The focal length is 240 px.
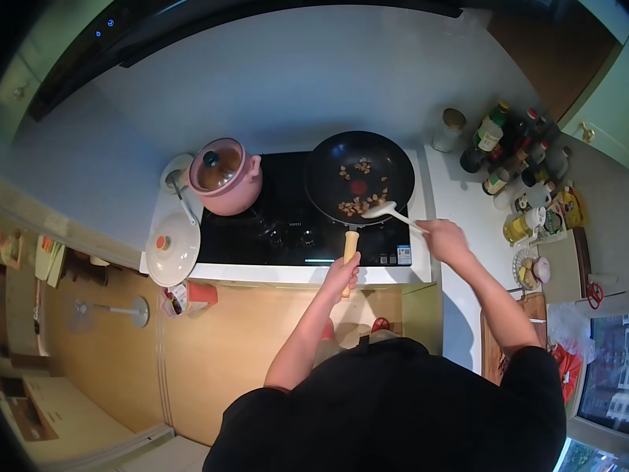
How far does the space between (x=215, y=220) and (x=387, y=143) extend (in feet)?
2.160

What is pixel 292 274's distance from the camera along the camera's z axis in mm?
794

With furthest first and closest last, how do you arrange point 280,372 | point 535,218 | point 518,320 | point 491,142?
point 491,142
point 535,218
point 280,372
point 518,320

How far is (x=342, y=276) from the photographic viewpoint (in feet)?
1.763

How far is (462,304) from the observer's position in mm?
604

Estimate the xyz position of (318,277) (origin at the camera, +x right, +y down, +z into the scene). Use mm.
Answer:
(11, 133, 784)

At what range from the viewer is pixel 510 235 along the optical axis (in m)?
0.631

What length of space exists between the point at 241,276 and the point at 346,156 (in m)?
0.545

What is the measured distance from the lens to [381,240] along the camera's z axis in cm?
82.2

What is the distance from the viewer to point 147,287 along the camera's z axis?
1565 millimetres

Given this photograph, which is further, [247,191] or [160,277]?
[160,277]

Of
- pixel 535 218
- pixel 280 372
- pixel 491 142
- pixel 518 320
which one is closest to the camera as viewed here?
pixel 518 320

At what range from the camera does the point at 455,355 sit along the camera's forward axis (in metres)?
0.561

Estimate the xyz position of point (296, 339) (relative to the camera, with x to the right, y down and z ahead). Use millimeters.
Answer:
(-39, 210, 466)

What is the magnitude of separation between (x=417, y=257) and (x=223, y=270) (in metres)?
0.661

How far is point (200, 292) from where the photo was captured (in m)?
1.417

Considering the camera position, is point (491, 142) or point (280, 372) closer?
point (280, 372)

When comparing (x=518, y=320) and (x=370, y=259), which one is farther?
(x=370, y=259)

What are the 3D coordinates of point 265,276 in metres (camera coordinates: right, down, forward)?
(-0.168, 0.135, 0.807)

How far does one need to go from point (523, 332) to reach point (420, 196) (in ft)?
2.007

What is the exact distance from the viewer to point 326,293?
1.688 ft

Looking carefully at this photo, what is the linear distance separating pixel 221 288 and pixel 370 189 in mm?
1268

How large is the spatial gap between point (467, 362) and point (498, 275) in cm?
29.8
